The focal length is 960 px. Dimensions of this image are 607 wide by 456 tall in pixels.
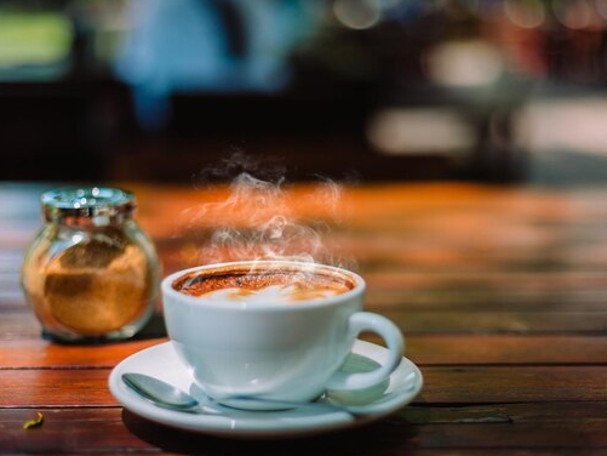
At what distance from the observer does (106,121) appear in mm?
4639

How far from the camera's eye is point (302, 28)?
19.4ft

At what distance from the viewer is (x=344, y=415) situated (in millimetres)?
602

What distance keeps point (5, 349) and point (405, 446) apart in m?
0.40

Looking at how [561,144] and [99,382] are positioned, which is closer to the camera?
[99,382]

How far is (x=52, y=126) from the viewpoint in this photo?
16.6 feet

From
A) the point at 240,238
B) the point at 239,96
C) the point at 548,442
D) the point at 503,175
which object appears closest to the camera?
the point at 548,442

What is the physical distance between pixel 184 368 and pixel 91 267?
191 mm

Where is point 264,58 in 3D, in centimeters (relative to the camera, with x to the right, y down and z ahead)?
(-20, -85, 483)

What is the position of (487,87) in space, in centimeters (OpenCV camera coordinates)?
(100, -76, 521)

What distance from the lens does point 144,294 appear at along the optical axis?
0.88m

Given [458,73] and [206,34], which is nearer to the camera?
[206,34]

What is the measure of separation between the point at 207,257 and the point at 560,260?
460 mm

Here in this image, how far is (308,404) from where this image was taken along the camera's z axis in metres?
0.64

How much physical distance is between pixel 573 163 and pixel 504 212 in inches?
174

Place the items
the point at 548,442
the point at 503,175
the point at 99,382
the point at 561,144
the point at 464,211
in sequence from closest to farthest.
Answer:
the point at 548,442 → the point at 99,382 → the point at 464,211 → the point at 503,175 → the point at 561,144

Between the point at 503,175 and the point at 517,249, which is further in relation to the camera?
the point at 503,175

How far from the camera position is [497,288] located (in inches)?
43.5

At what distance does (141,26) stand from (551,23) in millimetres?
7266

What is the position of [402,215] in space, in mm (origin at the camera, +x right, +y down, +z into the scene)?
(164, -21, 1575)

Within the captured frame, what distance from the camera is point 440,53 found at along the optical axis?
8.19 meters

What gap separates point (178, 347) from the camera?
0.66m

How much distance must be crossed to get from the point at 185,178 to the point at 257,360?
10.3 feet
